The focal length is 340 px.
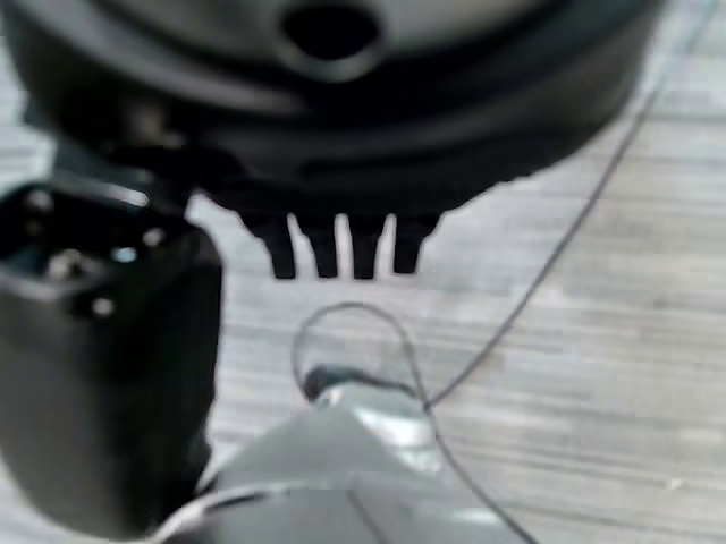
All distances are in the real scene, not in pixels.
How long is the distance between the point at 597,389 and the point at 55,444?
569mm

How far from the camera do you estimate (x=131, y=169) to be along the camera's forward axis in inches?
2.29

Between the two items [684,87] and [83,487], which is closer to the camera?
[83,487]

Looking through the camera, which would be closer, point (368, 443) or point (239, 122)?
point (239, 122)

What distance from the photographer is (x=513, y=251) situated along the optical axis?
492 millimetres

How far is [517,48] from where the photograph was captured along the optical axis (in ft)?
0.145

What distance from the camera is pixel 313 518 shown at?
8.0 centimetres

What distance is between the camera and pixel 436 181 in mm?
65

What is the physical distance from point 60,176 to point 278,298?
0.523 m

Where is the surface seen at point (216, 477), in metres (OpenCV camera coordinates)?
(-0.041, 0.055, 0.097)

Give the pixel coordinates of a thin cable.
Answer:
(543, 273)

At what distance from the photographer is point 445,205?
75mm

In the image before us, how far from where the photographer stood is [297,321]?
1.847 ft

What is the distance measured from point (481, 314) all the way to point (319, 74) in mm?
495

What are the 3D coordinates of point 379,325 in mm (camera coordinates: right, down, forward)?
(27, 66, 533)

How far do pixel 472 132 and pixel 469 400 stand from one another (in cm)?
51.1

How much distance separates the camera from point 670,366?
1.480 ft

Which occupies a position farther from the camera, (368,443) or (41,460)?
(368,443)
